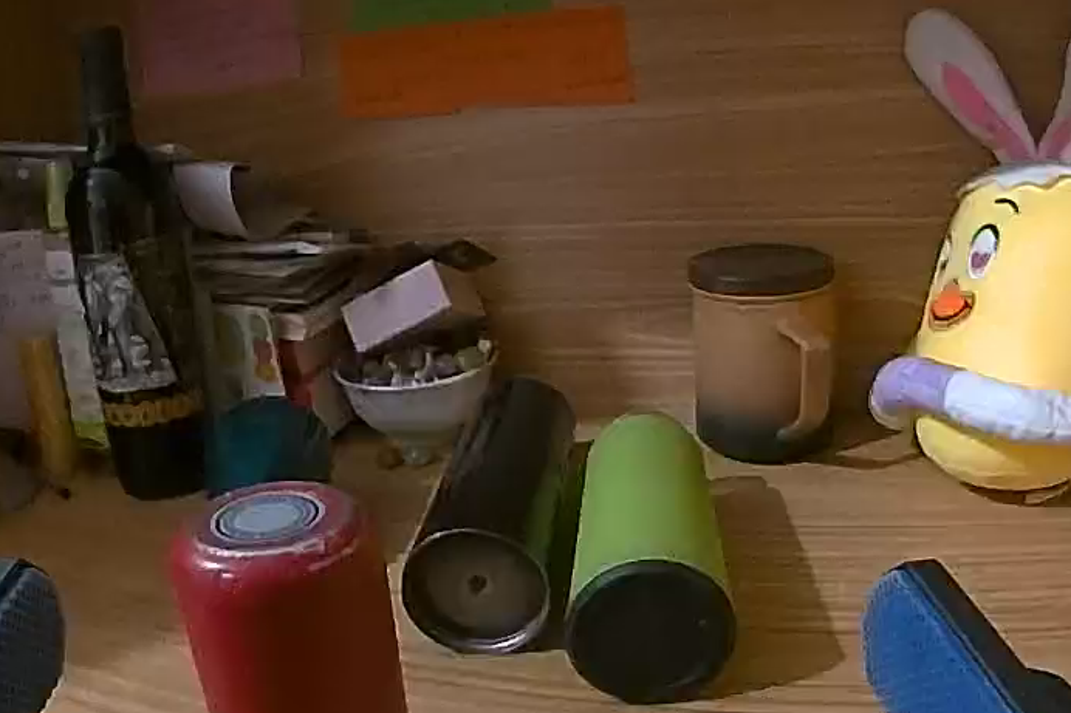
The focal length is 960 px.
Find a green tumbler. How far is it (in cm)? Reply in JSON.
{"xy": [652, 619], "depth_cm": 34.2}
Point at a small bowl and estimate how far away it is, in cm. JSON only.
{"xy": [420, 418], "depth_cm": 61.4}
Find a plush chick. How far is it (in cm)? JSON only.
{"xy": [1039, 277], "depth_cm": 41.1}
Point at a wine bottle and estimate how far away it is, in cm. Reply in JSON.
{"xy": [119, 208], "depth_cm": 54.9}
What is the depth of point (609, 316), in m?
0.656
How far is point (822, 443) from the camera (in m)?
0.555
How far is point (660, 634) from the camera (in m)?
0.343
